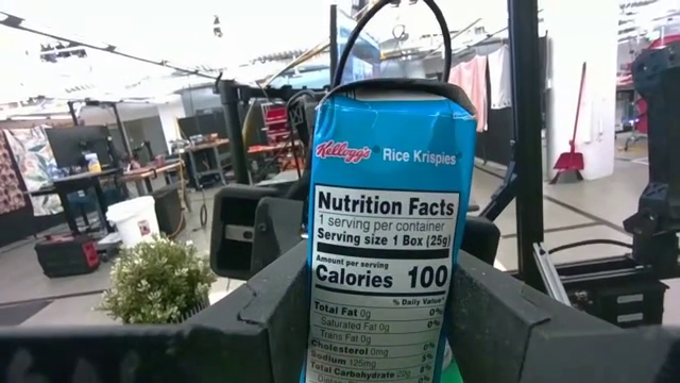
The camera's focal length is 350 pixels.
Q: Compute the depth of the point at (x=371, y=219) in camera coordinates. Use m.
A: Approx. 0.083 m
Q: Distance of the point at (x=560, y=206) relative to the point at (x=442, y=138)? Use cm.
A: Approx. 392.7 cm
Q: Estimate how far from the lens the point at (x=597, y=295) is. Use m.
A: Approx. 0.633 m
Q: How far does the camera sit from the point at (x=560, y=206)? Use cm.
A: Approx. 337.8 cm
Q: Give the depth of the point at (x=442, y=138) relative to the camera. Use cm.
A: Approx. 8.0 cm
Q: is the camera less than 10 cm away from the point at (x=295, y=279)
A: Yes
